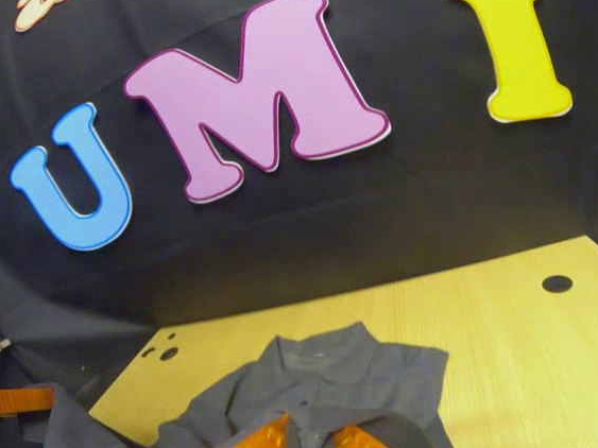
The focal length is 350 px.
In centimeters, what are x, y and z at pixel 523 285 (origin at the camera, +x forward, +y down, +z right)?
(48.8, 10.5, 38.7)

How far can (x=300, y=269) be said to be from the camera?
0.66 m

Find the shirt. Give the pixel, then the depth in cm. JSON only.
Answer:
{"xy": [337, 371], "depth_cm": 46.6}

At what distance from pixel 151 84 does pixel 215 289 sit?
496 millimetres

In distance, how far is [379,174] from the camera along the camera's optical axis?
0.53 metres

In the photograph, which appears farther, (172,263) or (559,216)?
(172,263)

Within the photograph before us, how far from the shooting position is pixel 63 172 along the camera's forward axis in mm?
590

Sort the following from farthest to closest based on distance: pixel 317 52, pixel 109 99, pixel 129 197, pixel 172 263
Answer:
pixel 172 263
pixel 129 197
pixel 109 99
pixel 317 52

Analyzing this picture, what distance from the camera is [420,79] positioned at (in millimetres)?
435

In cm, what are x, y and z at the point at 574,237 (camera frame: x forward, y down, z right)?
(53.1, 0.4, 56.0)

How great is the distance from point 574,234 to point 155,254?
2.874 feet

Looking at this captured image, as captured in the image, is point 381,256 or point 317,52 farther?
point 381,256

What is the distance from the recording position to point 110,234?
0.65 m

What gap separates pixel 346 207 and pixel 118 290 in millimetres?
575

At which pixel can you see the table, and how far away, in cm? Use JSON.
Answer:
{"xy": [581, 392], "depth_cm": 24.1}

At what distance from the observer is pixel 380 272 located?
2.122 feet

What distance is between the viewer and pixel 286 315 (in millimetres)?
698

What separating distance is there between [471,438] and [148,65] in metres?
0.75

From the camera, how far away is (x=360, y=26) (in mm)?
408
